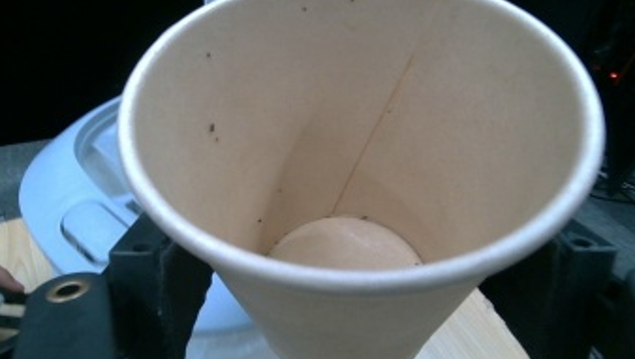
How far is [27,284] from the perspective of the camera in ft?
1.404

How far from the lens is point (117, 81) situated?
1.459 meters

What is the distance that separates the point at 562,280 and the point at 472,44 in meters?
0.046

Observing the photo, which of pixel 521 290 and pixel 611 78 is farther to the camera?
pixel 611 78

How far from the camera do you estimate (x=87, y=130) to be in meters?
0.243

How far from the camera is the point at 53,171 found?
0.209m

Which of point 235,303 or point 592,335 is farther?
point 235,303

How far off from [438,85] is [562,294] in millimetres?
47

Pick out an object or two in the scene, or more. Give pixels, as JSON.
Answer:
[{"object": "cup", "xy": [357, 179]}]

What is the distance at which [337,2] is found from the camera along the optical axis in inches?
3.34

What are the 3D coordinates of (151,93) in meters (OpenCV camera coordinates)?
(-0.027, -0.014, 0.065)

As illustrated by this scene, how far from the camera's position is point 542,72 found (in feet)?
0.220

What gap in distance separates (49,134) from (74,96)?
0.636 feet

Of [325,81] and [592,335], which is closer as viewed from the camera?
[592,335]

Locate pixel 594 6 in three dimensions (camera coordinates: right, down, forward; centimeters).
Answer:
(82.1, -51.4, 122.0)

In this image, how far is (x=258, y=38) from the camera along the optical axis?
0.084 m

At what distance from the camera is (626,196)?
5.477 ft

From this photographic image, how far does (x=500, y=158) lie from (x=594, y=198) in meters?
1.900
